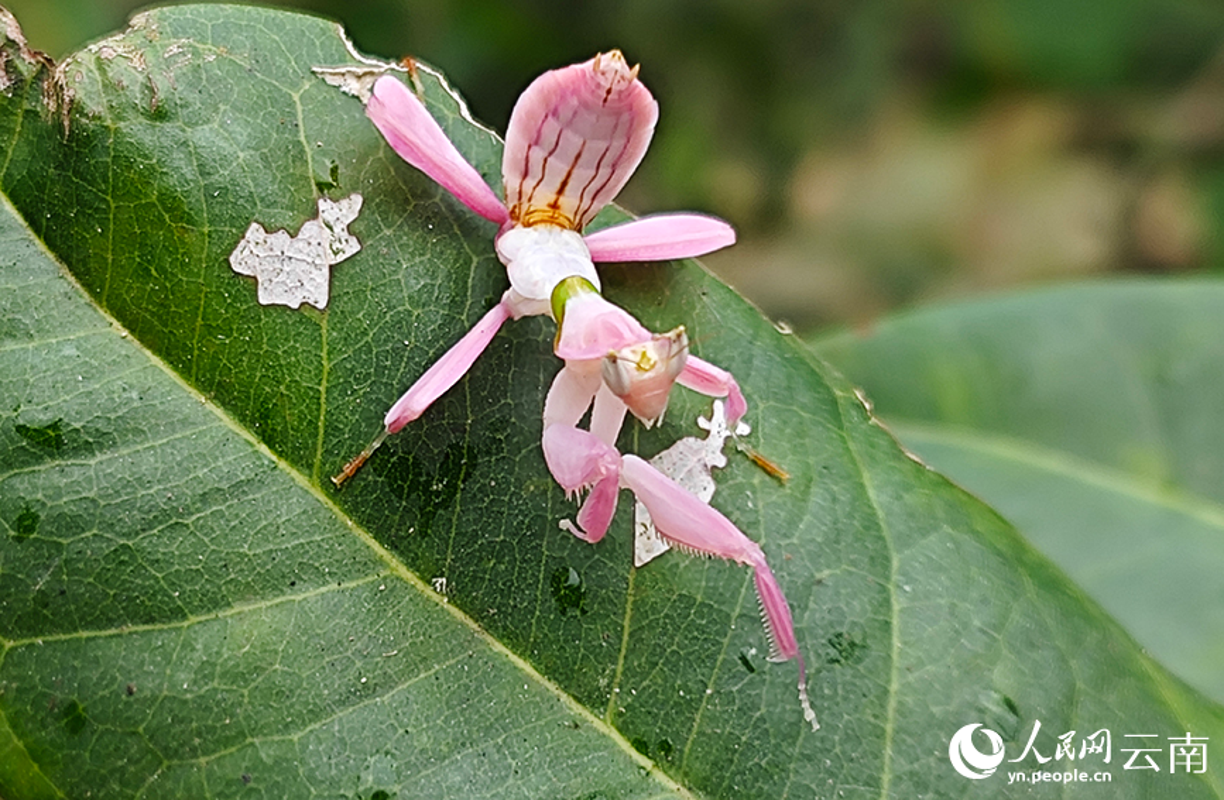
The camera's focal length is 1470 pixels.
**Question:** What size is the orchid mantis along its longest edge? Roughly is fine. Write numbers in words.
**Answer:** five centimetres

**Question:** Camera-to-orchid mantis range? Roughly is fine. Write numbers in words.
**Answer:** eleven centimetres

